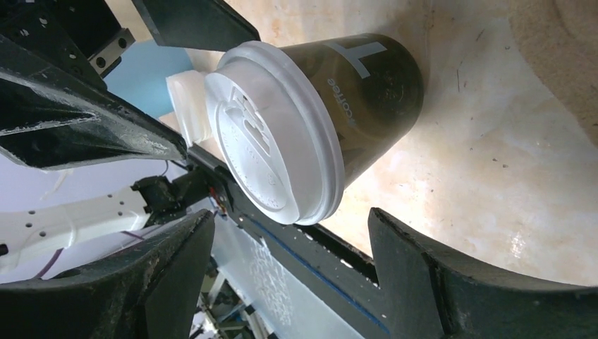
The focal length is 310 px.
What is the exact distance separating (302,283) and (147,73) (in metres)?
0.37

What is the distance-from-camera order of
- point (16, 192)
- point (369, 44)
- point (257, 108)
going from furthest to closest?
point (16, 192), point (369, 44), point (257, 108)

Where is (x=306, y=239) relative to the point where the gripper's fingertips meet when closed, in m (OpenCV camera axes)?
(0.013, 0.067, 0.245)

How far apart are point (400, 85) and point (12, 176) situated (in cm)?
85.5

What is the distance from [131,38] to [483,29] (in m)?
0.20

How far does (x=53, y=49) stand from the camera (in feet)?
0.48

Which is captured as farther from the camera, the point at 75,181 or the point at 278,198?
the point at 75,181

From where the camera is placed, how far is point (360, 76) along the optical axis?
136 millimetres

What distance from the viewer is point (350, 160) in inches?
5.16

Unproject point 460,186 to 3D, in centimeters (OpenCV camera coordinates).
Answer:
(9.8, 0.9, 18.4)

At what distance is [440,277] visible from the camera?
2.96 inches

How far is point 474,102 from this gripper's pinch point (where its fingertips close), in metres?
0.11

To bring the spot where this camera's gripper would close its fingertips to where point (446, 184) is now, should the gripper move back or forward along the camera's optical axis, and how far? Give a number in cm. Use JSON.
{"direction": "forward", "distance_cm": 4.2}

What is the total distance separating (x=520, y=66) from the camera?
0.435 feet

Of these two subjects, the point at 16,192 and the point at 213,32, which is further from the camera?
the point at 16,192

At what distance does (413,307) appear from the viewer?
0.09m

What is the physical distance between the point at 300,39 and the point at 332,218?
0.582ft

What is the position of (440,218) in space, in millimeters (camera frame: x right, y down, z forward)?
(96, 32, 207)

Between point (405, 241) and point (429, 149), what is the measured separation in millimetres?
108

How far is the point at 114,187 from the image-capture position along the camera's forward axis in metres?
0.81

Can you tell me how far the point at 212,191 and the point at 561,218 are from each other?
0.55 metres

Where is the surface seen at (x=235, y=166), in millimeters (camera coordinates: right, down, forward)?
(-33, -3, 161)

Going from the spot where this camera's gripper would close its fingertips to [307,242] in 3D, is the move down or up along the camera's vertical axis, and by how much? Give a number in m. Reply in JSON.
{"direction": "down", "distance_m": 0.071}

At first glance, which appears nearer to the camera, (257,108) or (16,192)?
(257,108)

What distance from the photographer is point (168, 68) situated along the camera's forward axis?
41.5 cm

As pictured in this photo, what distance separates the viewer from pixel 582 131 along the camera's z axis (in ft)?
0.41

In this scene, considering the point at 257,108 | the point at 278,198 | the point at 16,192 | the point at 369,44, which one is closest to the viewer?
the point at 257,108
